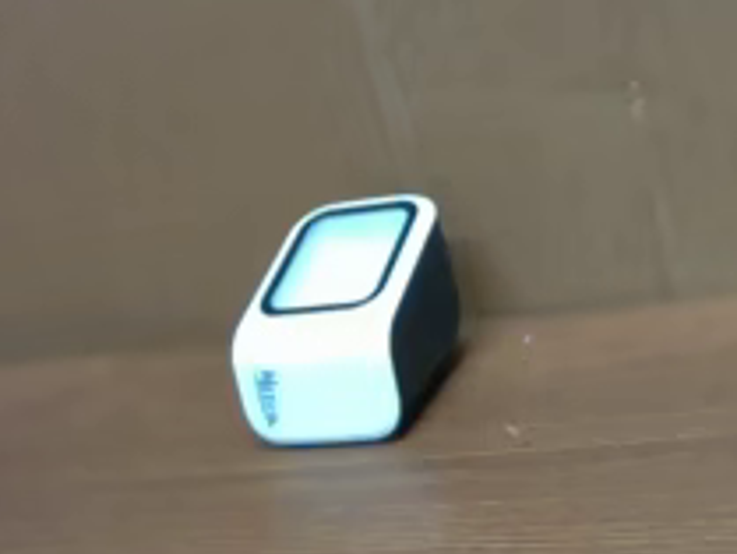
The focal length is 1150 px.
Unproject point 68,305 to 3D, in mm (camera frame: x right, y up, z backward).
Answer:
(-200, -21, -860)

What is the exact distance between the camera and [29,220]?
2.758ft

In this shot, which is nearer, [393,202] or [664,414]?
[664,414]

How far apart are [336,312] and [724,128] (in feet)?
0.732

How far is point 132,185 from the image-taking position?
787 millimetres

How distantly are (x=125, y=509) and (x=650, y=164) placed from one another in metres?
0.323

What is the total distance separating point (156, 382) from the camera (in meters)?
0.754

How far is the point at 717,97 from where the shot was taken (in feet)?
1.913

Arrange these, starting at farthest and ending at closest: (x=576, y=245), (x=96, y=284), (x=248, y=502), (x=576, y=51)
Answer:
(x=96, y=284) > (x=576, y=245) > (x=576, y=51) > (x=248, y=502)

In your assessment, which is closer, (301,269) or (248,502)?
(248,502)

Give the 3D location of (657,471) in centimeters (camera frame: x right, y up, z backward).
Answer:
(12.2, -8.2, -47.1)

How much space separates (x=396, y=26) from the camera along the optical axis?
65.4 cm

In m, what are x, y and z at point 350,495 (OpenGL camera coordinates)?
(-0.006, -0.101, -0.540)

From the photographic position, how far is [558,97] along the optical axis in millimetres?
625

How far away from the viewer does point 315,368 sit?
579 mm

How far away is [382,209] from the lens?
2.094 feet

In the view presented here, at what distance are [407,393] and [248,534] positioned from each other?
0.335ft

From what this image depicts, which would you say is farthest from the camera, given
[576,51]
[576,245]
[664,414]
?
[576,245]

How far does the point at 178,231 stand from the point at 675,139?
0.339m

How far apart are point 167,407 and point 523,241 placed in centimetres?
23.0

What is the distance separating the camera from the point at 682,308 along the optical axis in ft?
2.015

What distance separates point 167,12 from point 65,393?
0.250 m

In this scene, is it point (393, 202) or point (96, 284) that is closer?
point (393, 202)
